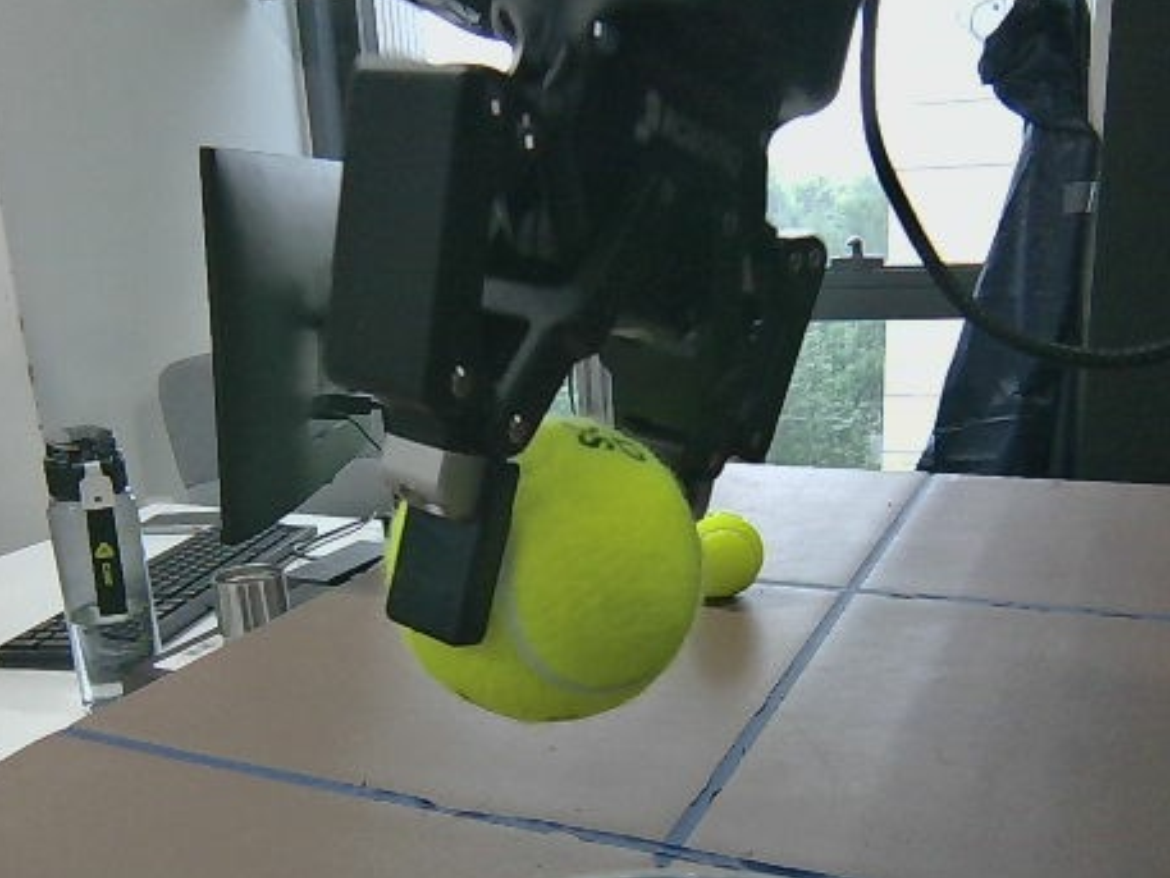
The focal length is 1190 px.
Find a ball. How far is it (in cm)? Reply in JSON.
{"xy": [733, 546], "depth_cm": 88.3}
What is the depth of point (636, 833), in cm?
58.5
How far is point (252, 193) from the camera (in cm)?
97.9
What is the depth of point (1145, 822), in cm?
57.1
